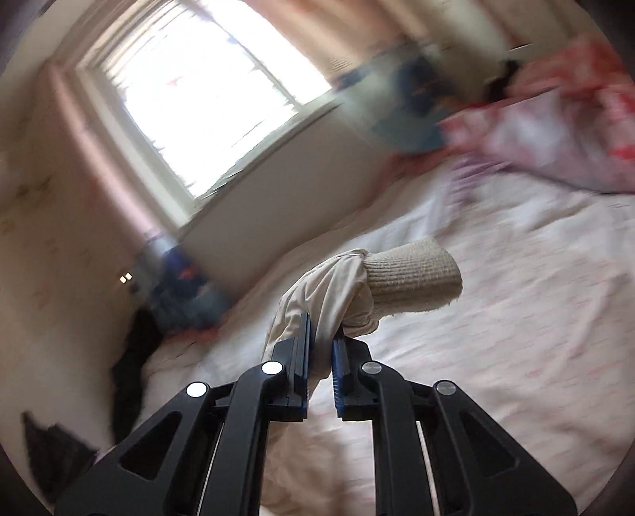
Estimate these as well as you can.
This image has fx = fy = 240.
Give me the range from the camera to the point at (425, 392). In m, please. The depth is 0.064 m.
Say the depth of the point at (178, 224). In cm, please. 95.8 cm or so.
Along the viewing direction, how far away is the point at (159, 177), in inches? It's about 37.7 in away.
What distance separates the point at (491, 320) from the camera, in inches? Approximately 11.3 in.
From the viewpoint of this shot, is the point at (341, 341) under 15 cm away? yes
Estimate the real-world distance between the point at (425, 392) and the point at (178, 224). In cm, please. It's about 111.8 cm.
